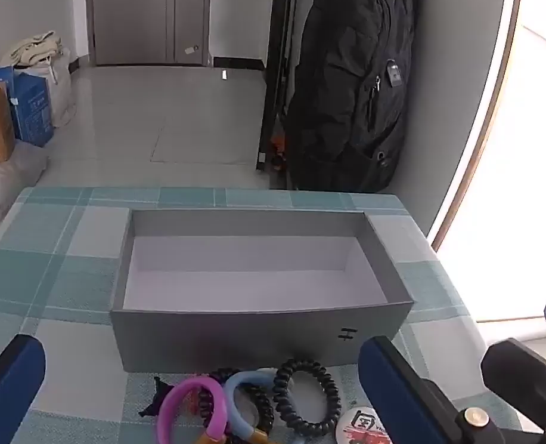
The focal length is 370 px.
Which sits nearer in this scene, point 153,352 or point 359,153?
point 153,352

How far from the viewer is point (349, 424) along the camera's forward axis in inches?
7.81

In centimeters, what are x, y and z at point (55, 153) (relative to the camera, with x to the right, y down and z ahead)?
(-81.3, -27.2, 120.4)

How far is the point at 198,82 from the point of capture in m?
2.066

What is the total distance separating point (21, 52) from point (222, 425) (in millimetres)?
1506

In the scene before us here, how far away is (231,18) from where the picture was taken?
7.193 ft

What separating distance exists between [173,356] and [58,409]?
0.267ft

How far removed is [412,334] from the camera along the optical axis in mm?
271

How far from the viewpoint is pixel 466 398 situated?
22.6 centimetres

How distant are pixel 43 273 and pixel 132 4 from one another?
95.32 inches

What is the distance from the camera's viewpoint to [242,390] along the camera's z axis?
0.208m

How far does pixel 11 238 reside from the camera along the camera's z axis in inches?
10.88

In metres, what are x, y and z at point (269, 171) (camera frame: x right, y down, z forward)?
(-0.009, -0.176, 1.289)

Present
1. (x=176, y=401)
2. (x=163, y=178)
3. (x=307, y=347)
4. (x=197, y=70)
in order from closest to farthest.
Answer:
(x=176, y=401) → (x=307, y=347) → (x=163, y=178) → (x=197, y=70)

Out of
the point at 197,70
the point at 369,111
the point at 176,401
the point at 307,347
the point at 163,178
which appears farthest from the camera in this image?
the point at 197,70

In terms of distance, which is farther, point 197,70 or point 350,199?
point 197,70

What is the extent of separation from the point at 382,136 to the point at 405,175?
0.282 ft

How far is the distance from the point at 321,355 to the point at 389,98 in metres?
0.423

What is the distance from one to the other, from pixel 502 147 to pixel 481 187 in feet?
0.222

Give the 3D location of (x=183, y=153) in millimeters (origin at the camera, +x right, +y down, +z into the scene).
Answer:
(-328, -256, 1323)

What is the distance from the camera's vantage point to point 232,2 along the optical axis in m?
2.123

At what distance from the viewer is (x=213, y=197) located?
382 mm

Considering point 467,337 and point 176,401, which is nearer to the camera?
point 176,401
